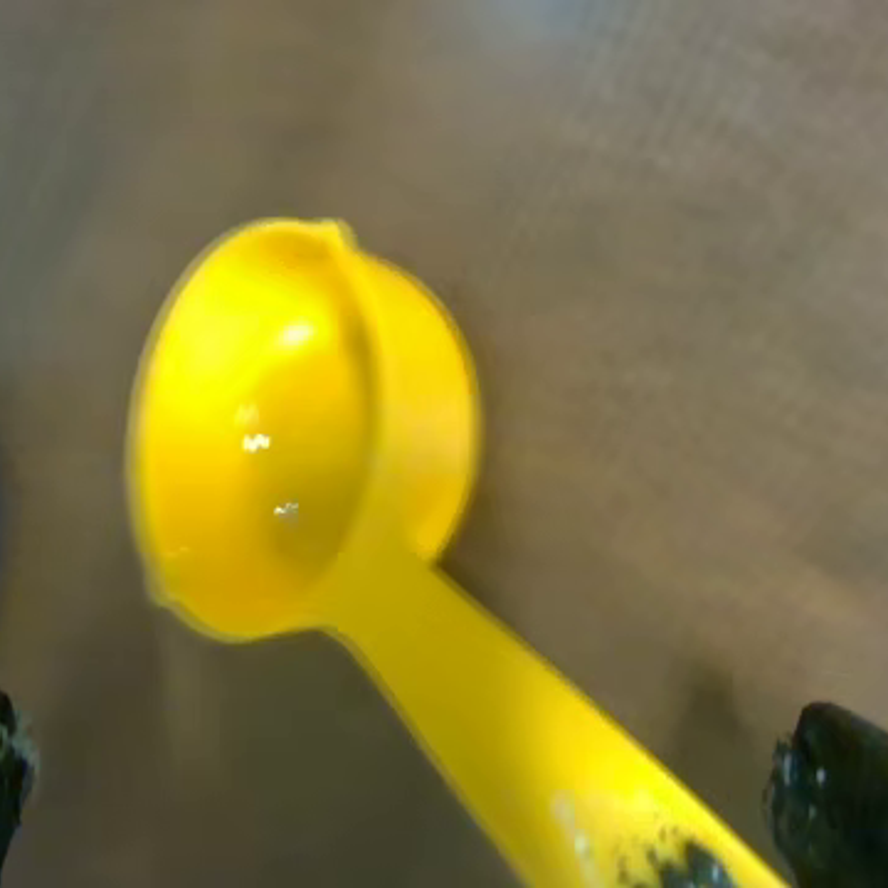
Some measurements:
In the end effector's own frame, reaching the yellow scoop takes a move of 2 centimeters to the left, 1 centimeter up and 7 centimeters forward.
